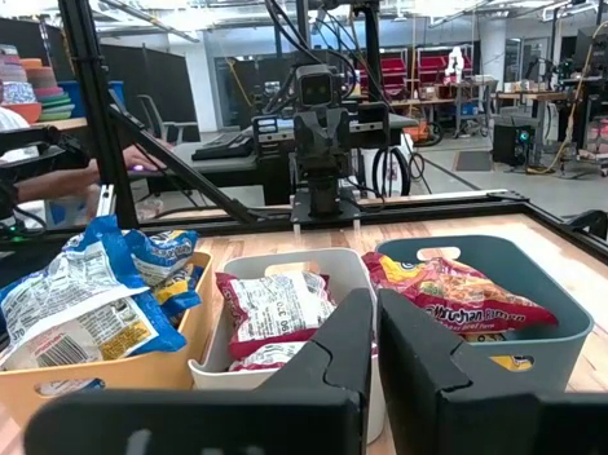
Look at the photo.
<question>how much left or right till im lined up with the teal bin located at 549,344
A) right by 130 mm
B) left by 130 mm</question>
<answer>A</answer>
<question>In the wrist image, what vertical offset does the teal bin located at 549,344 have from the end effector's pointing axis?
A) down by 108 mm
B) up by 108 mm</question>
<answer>A</answer>
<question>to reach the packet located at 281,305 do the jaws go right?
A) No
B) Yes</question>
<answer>A</answer>
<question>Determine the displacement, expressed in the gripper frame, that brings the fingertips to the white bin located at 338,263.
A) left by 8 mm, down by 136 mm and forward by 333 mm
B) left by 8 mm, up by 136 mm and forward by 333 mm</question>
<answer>A</answer>
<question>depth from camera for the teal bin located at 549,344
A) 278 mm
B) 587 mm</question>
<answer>A</answer>
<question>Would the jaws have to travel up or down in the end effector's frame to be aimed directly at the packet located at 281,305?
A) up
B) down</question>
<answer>B</answer>
